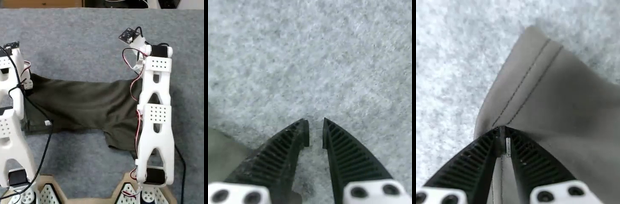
Query: I want to know how far the surface at x=258, y=191 is from the camera.
[1] 1.6 cm [2] 7.5 cm [3] 3.4 cm
Result: 2
Query: I want to know how far the surface at x=348, y=99 is from the camera.
[1] 8.5 cm [2] 5.8 cm [3] 12.4 cm
Result: 3
Query: I want to know how far the surface at x=290, y=27 is from the camera.
[1] 5.5 cm [2] 10.8 cm [3] 1.4 cm [4] 2.8 cm
Result: 2
Query: I want to know how far the surface at x=343, y=73 is from the camera.
[1] 8.3 cm [2] 11.9 cm
Result: 2
Query: I want to know how far the surface at x=271, y=63 is from the camera.
[1] 5.9 cm [2] 21.2 cm [3] 3.1 cm [4] 11.2 cm
Result: 4
Query: I want to know how far the surface at x=381, y=178 is from the camera.
[1] 35.4 cm [2] 17.1 cm [3] 73.2 cm [4] 8.3 cm
Result: 4
Query: distance camera the surface at x=282, y=113
[1] 8.3 cm [2] 12.1 cm
Result: 2
Query: I want to know how far the surface at x=258, y=191 is from the surface at x=343, y=73.
[1] 24.2 cm [2] 13.7 cm [3] 7.8 cm
Result: 3
